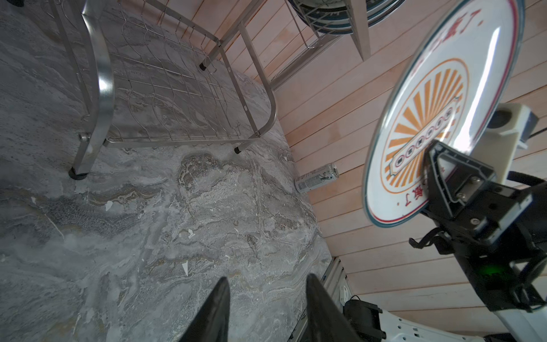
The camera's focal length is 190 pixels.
further back: the spot at (x=446, y=81) or the spot at (x=51, y=242)	The spot at (x=51, y=242)
depth to the spot at (x=271, y=37)	64.1 centimetres
estimated 3D distance, the spot at (x=51, y=242) to the spot at (x=446, y=81)	37.6 centimetres
the spot at (x=314, y=213) observed depth	74.0 centimetres
